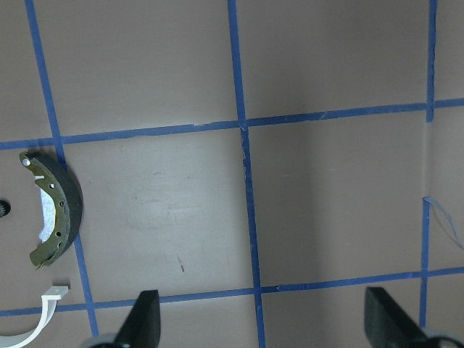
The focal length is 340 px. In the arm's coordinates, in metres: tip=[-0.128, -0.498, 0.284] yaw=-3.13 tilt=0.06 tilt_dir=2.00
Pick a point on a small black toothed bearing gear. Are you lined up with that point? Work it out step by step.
Small black toothed bearing gear: at (5, 206)
Where the gripper would land: (239, 182)
Error right in the image ≈ -0.313 m
Error up in the image ≈ -0.026 m
Image right, in the arm's axes = (cos(yaw), sin(yaw)) = (cos(-3.13), sin(-3.13)) = (-1.000, -0.012)
Image up, in the arm's axes = (-sin(yaw), cos(yaw)) = (0.012, -1.000)
Move = error right × image right + error up × image up = -0.313 × (-1.000, -0.012) + (-0.026) × (0.012, -1.000) = (0.313, 0.030) m
Goal = tip + move = (-0.128, -0.498) + (0.313, 0.030) = (0.185, -0.468) m
Length of the move = √(0.313² + 0.030²) = 0.314 m
Lined up (within 0.02 m)? 0.314 ≥ 0.02, so no
